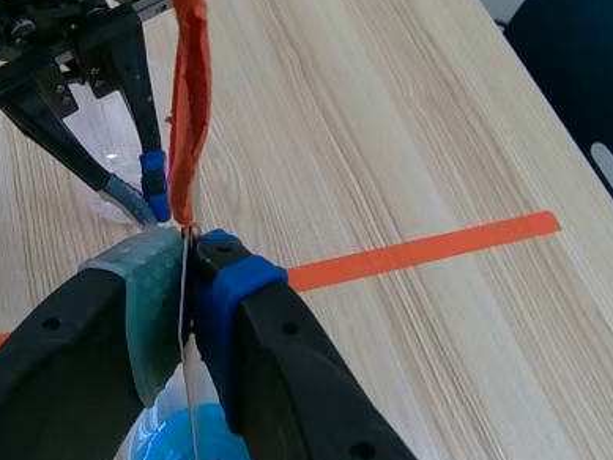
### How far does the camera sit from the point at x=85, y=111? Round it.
Approximately 48 centimetres

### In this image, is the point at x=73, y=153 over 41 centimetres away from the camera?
No

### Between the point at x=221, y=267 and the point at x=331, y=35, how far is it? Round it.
Approximately 50 centimetres

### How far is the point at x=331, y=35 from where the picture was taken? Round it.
Approximately 57 centimetres

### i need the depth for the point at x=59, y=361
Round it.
Approximately 8 centimetres

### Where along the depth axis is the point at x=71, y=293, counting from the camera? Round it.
Approximately 9 centimetres

